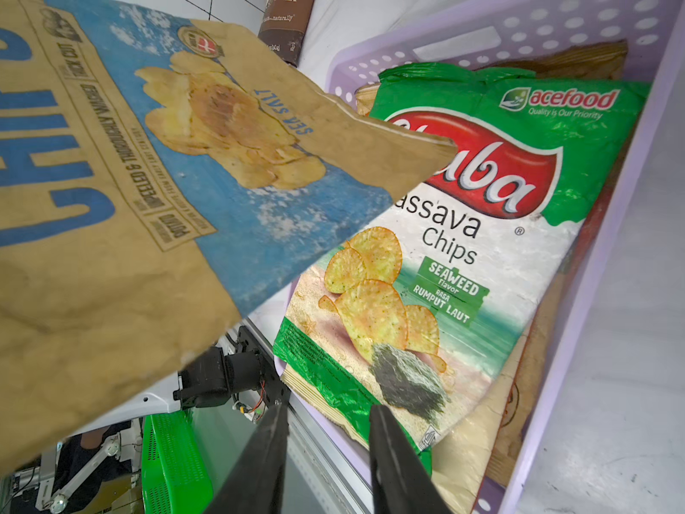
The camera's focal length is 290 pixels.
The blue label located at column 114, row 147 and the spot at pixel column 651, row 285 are 29.4 centimeters apart.
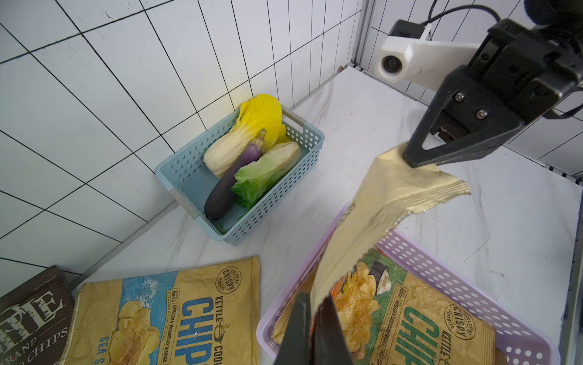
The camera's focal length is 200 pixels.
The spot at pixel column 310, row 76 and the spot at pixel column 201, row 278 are 55.5 centimeters apart.
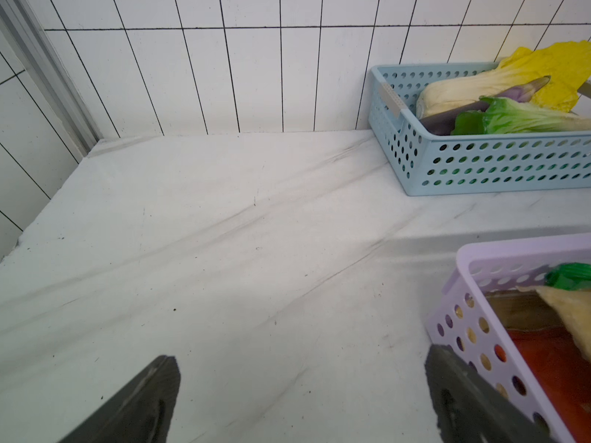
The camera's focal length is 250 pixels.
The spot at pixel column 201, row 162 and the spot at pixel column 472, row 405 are 37.1 centimeters apart.
